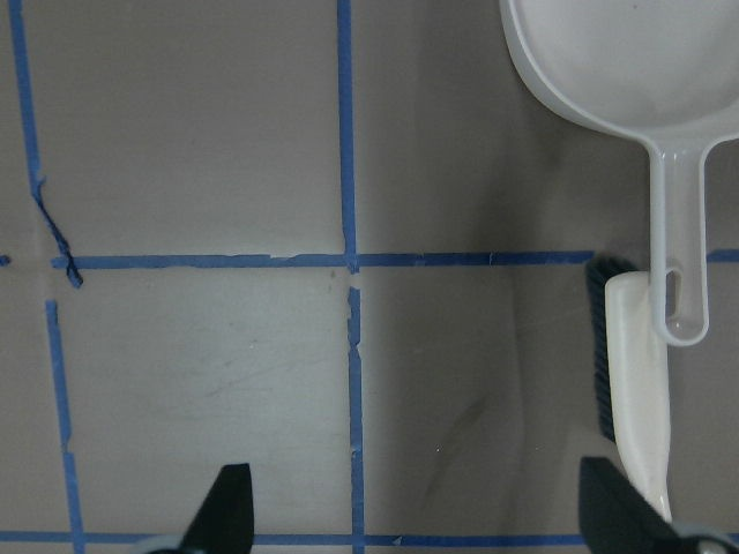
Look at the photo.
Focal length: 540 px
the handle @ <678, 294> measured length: 123 millimeters
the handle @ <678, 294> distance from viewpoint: 329 millimeters
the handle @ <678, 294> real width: 32 millimeters
